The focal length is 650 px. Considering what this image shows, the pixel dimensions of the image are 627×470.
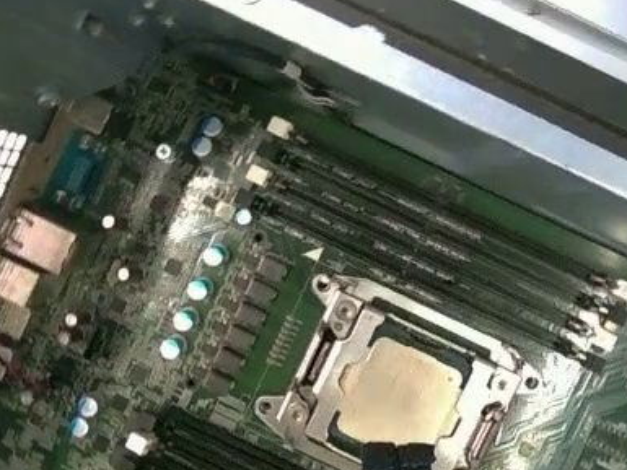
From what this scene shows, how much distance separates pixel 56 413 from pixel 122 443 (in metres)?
0.032

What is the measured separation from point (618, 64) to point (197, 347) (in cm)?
22.0

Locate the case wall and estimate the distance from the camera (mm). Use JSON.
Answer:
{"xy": [375, 7], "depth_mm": 113}

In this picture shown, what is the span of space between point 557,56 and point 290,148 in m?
0.158

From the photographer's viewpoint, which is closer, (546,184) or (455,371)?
(546,184)

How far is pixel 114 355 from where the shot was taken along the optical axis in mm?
272

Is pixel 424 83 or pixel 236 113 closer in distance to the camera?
pixel 424 83

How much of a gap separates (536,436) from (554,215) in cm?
9.2

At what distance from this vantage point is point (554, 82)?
11.1cm

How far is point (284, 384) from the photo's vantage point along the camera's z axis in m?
0.267

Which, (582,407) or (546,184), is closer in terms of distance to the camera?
(546,184)

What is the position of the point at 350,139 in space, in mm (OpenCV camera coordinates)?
(15, -39, 262)

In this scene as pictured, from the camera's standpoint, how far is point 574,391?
0.850 feet

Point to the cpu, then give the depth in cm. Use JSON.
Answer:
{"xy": [399, 389], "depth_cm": 25.6}

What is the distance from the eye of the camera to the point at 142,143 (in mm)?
269

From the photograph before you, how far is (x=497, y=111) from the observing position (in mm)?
113

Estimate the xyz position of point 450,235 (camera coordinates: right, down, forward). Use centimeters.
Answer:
(5.5, 0.0, 25.8)

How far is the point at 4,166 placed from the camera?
8.98 inches

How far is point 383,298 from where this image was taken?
0.262 m
